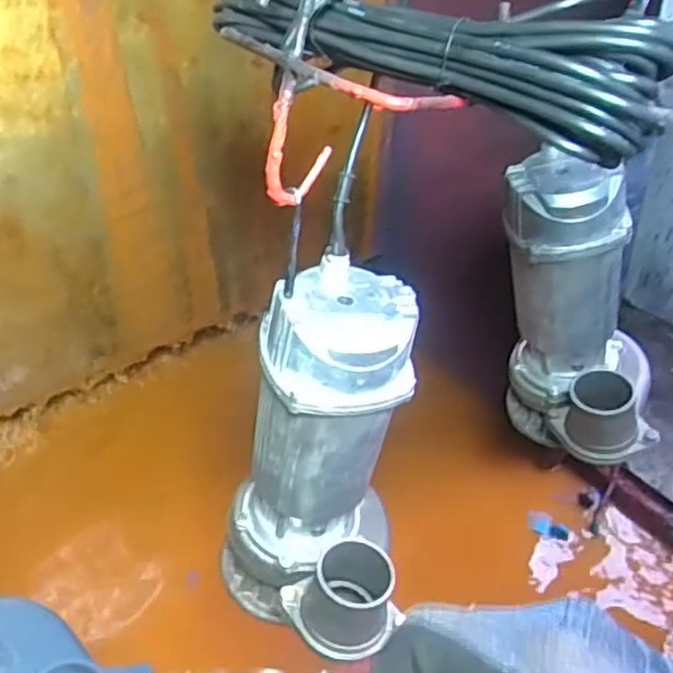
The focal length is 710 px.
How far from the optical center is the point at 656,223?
255.0 centimetres

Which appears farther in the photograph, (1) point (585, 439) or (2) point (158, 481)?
(2) point (158, 481)

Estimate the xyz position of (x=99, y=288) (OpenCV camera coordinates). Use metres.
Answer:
(-0.456, -0.093, 1.364)

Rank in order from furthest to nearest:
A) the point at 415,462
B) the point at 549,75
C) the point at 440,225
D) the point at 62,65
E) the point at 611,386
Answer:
the point at 415,462 > the point at 440,225 > the point at 62,65 > the point at 611,386 > the point at 549,75

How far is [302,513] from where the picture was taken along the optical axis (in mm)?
696

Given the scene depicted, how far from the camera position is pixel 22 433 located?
1.62m

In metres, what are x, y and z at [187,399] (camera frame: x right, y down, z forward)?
(-0.343, 0.146, 1.642)

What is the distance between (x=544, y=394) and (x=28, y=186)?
0.88 metres

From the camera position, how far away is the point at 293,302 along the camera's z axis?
1.898 ft

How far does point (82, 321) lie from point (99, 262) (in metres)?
0.13

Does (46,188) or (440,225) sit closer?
(46,188)

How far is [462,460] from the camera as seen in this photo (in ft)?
6.35

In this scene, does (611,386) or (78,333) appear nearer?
(611,386)

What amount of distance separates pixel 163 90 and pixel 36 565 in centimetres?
100.3

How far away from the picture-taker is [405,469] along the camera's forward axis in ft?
7.08

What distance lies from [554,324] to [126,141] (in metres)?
0.80

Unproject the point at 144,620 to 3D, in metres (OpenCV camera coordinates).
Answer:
(-0.378, 0.561, 1.420)

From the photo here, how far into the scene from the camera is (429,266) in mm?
1762

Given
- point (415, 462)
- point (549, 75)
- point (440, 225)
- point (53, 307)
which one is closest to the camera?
point (549, 75)

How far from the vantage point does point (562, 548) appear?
4.541 feet

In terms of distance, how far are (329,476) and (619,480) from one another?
1.02 m

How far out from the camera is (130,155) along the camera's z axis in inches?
49.01

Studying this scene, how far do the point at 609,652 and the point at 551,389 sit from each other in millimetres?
741
